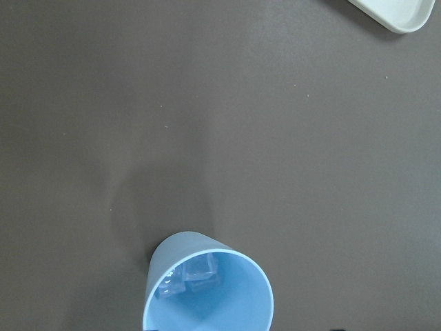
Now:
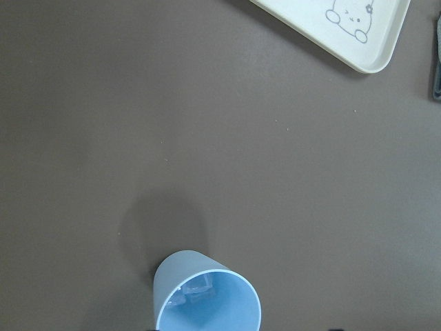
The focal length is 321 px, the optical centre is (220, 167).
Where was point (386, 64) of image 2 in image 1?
[424, 22]
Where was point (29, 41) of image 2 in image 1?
out of view
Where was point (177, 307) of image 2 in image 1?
[176, 296]
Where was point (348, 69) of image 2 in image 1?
[379, 28]
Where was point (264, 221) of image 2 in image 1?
[279, 201]
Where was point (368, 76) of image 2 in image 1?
[402, 36]
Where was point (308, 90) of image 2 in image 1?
[332, 51]
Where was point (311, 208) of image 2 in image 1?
[333, 188]
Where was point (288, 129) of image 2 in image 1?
[308, 95]
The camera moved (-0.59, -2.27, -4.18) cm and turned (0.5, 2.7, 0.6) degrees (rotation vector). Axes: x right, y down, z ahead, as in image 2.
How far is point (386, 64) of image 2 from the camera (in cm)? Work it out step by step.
In image 1: (424, 22)
Lens distortion: small
Without the rotation = (424, 22) rotated by (-0.5, -2.7, -0.6) degrees = (401, 27)
Disparity in y = 27 - 64 = -37 px
Pixels from centre = 27 - 167 = -140 px
Depth = (focal length * move down - pixels from centre * move ahead) / disparity = (321 * (-2.27) - (-140) * (-4.18)) / (-37) = (-728.67 - 585.2) / (-37) = -1313.87 / (-37) = 35.5 cm
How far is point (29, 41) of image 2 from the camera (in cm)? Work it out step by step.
In image 1: out of view, so can't triangulate
Depth by eye: about 24.9 cm
